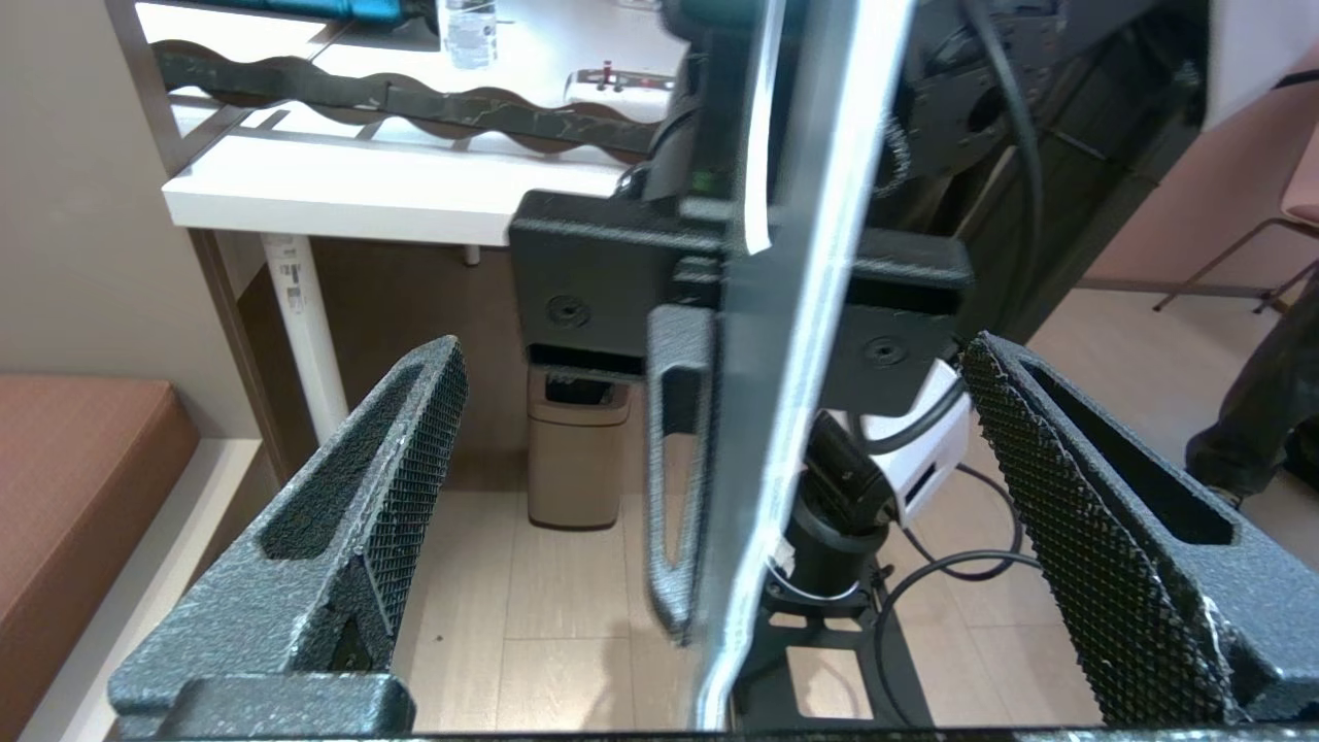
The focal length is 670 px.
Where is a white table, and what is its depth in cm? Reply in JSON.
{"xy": [392, 186], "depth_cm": 57.8}
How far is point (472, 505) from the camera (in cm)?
118.7
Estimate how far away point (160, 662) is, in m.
0.07
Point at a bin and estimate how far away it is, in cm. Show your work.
Position in the image: (578, 442)
Endpoints: (529, 444), (623, 458)
Apparent size = √((623 - 529)² + (458 - 444)²) = 95 px
Physical size ≈ 14.9 cm
Distance from the camera = focal length · physical size / apparent size = 670 · 14.9 / 95 = 105.1 cm
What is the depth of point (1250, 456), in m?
1.32
